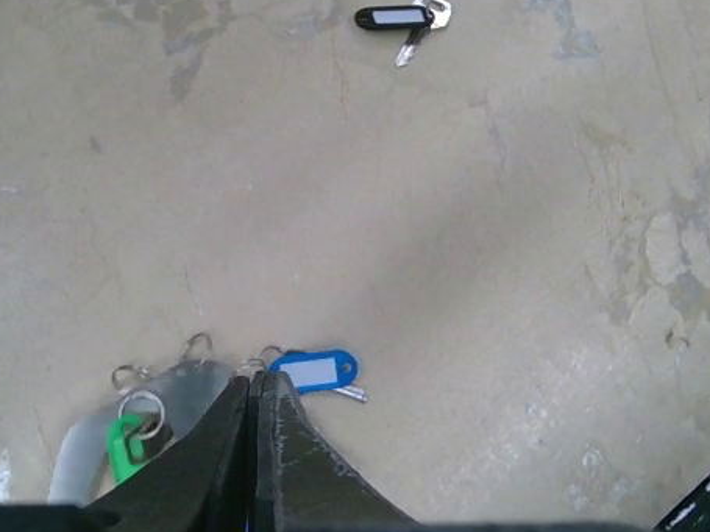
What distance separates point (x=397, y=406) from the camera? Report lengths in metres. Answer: 0.378
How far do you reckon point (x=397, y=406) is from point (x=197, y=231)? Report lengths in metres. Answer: 0.149
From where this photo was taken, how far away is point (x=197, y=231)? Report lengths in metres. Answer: 0.372
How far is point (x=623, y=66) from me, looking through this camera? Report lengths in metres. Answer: 0.437
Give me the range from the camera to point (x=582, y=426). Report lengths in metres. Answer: 0.396
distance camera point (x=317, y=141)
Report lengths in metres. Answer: 0.394
